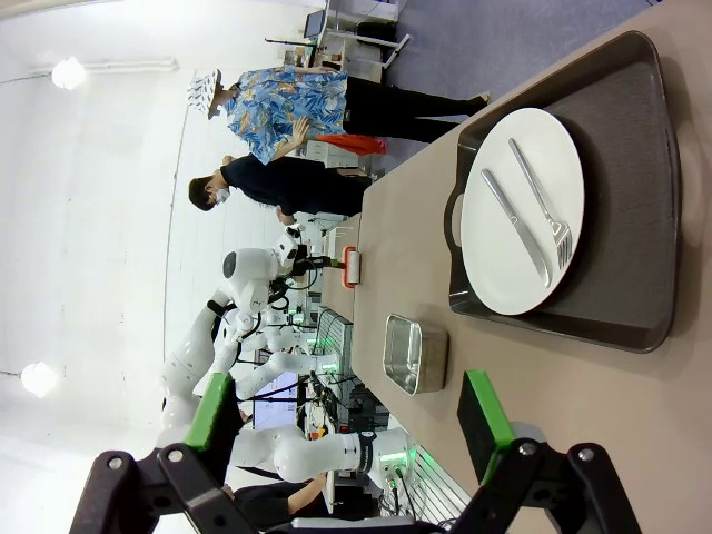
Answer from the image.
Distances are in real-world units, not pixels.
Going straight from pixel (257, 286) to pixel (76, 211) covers 3.80 m.
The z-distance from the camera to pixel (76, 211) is 3.53 m.
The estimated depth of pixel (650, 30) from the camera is 0.27 m.
